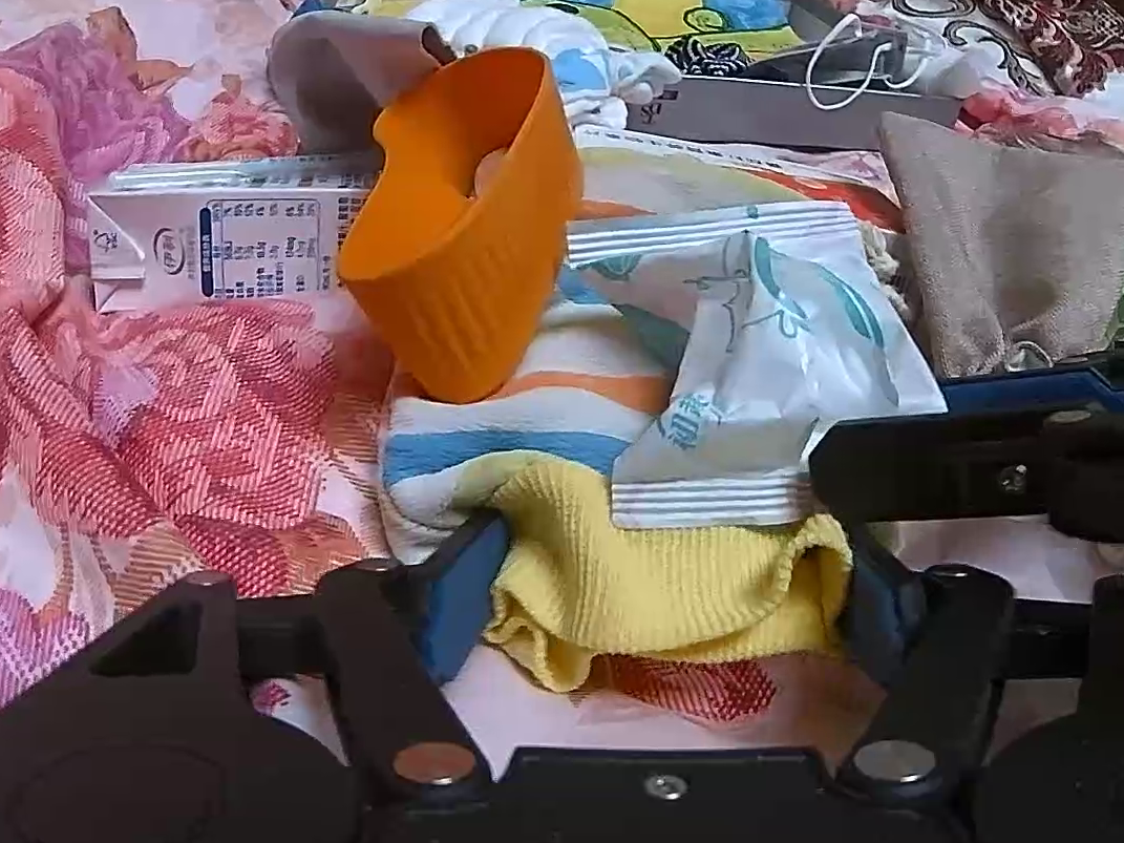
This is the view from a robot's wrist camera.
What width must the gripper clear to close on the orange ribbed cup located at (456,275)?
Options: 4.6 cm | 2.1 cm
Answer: 4.6 cm
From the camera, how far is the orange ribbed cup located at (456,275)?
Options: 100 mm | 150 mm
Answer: 150 mm
